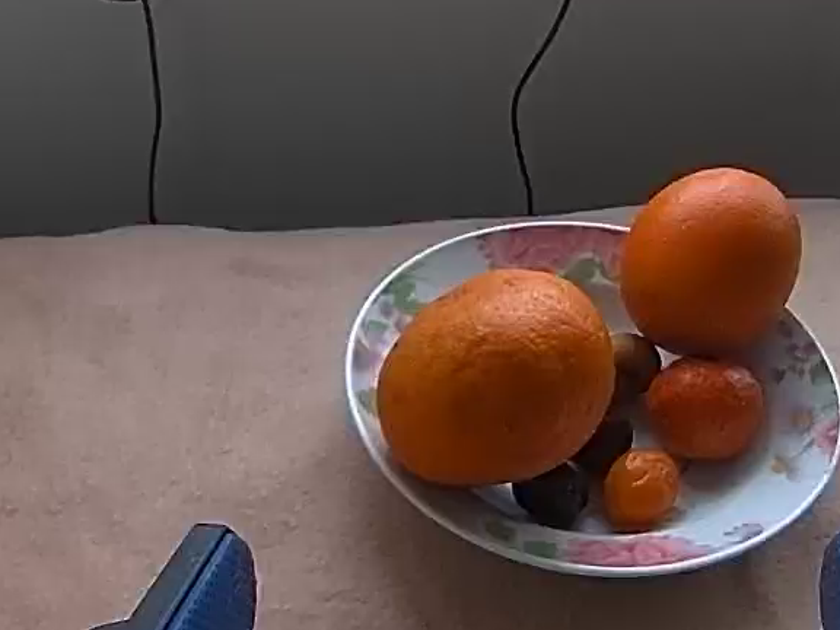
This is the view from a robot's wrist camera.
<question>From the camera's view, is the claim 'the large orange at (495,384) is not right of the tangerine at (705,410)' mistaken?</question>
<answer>no</answer>
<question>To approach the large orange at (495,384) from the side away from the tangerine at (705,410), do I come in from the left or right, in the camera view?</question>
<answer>left</answer>
